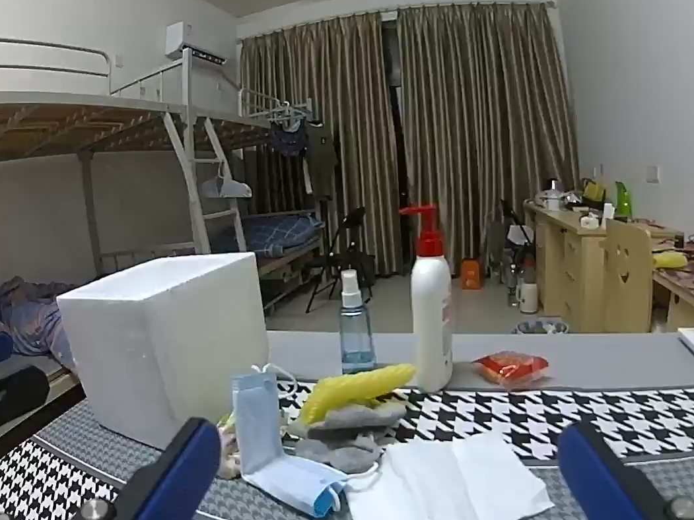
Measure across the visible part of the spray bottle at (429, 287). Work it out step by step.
Physical span ≈ 19.8 cm
Edges: (422, 205), (438, 389)
Span in pixels = √((438 − 422)² + (389 − 205)²) = 185 px
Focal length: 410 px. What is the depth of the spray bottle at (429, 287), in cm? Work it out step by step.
Depth = focal length × physical span / span in pixels = 410 × 19.8 / 185 = 43.9 cm
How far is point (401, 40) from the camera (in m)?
3.37
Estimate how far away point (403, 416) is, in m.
0.40
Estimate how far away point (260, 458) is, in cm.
31.9
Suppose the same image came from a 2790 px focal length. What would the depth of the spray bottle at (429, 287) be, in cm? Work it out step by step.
Depth = focal length × physical span / span in pixels = 2790 × 19.8 / 185 = 298.6 cm
